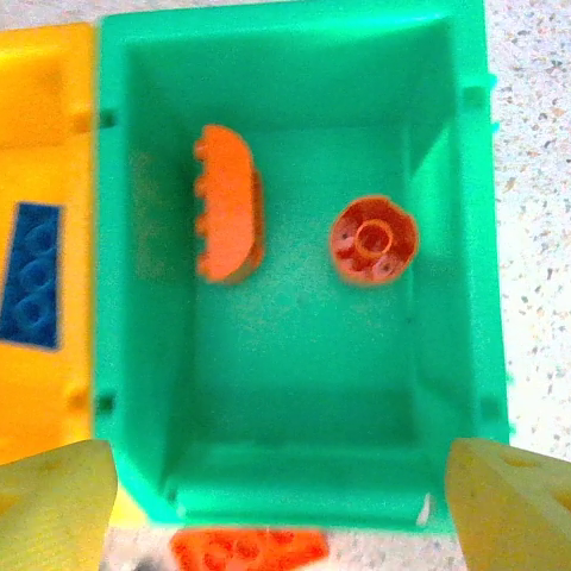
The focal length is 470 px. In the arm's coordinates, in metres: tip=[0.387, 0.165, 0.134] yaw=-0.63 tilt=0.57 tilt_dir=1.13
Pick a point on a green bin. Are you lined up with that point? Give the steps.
Green bin: pixel (295, 358)
Spot straight below the gripper: (310, 394)
Error right in the image ~ -0.006 m
Error up in the image ~ 0.015 m
Image right, in the arm's axes = (cos(yaw), sin(yaw)) = (cos(-0.63), sin(-0.63)) = (0.808, -0.589)
Image up, in the arm's axes = (-sin(yaw), cos(yaw)) = (0.589, 0.808)
Move = error right * image right + error up * image up = -0.006 * (0.808, -0.589) + 0.015 * (0.589, 0.808) = (0.004, 0.016) m
New position = tip + move = (0.387, 0.165) + (0.004, 0.016) = (0.391, 0.181) m
Distance to move = sqrt(0.004**2 + 0.016**2) = 0.016 m
Lined up (within 0.02 m)? 0.016 < 0.02, so yes
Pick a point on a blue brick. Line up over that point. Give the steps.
Blue brick: pixel (27, 274)
Spot straight below the gripper: (310, 394)
Error right in the image ~ -0.122 m
Error up in the image ~ 0.054 m
Image right, in the arm's axes = (cos(yaw), sin(yaw)) = (cos(-0.63), sin(-0.63)) = (0.808, -0.589)
Image up, in the arm's axes = (-sin(yaw), cos(yaw)) = (0.589, 0.808)
Move = error right * image right + error up * image up = -0.122 * (0.808, -0.589) + 0.054 * (0.589, 0.808) = (-0.067, 0.115) m
New position = tip + move = (0.387, 0.165) + (-0.067, 0.115) = (0.320, 0.280) m
Distance to move = sqrt((-0.067)**2 + 0.115**2) = 0.133 m
Lined up before the move (within 0.02 m)? 0.133 >= 0.02, so no
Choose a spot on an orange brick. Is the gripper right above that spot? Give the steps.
Orange brick: pixel (249, 551)
Spot straight below the gripper: (310, 394)
Error right in the image ~ -0.028 m
Error up in the image ~ -0.067 m
Image right, in the arm's axes = (cos(yaw), sin(yaw)) = (cos(-0.63), sin(-0.63)) = (0.808, -0.589)
Image up, in the arm's axes = (-sin(yaw), cos(yaw)) = (0.589, 0.808)
Move = error right * image right + error up * image up = -0.028 * (0.808, -0.589) + (-0.067) * (0.589, 0.808) = (-0.062, -0.038) m
New position = tip + move = (0.387, 0.165) + (-0.062, -0.038) = (0.325, 0.127) m
Distance to move = sqrt((-0.062)**2 + (-0.038)**2) = 0.073 m
Lined up (within 0.02 m)? 0.073 >= 0.02, so no
